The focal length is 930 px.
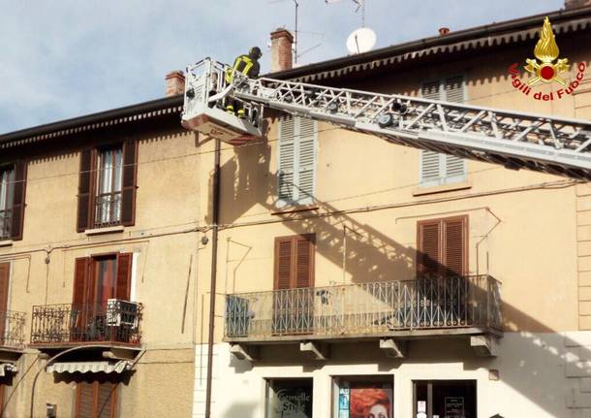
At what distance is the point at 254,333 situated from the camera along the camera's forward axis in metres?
20.5

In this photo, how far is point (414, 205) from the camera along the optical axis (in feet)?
65.4

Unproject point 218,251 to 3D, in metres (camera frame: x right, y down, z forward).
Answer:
(-1.88, 1.04, 22.64)

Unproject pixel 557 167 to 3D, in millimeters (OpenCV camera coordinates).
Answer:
(3875, -616, 13695)

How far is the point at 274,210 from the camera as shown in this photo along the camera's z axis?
866 inches

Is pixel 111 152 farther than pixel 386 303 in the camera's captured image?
Yes

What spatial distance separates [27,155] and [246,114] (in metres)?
9.66

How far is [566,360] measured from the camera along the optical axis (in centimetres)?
1747

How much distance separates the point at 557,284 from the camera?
58.6 ft

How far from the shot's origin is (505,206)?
1880 cm

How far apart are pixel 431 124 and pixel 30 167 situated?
15465 millimetres

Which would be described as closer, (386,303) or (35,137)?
(386,303)

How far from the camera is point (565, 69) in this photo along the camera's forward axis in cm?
1855

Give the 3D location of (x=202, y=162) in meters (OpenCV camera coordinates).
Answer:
(-2.35, -1.18, 23.53)

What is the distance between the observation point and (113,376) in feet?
77.1

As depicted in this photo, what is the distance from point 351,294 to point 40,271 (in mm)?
10373

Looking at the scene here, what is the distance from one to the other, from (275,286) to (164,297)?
3459 mm

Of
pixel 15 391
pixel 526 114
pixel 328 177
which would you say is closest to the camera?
pixel 526 114

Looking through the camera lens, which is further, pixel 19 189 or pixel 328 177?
pixel 19 189

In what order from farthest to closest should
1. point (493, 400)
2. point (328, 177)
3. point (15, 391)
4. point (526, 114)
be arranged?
point (15, 391) → point (328, 177) → point (493, 400) → point (526, 114)

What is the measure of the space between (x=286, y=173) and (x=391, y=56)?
12.8 ft

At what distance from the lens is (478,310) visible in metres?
18.0

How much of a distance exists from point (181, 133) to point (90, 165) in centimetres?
313
